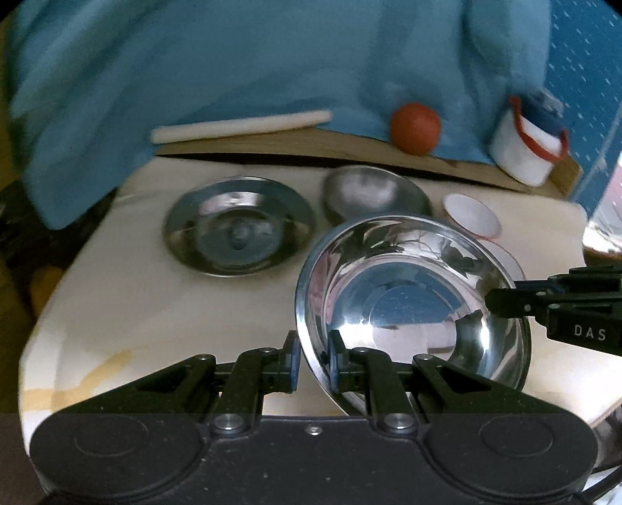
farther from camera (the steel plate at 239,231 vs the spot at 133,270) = steel plate at 239,231
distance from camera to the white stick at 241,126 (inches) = 12.1
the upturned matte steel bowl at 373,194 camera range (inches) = 12.6
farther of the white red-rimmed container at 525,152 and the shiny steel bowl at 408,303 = white red-rimmed container
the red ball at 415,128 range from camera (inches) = 12.1
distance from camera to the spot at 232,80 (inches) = 11.2
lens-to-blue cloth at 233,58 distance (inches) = 10.3
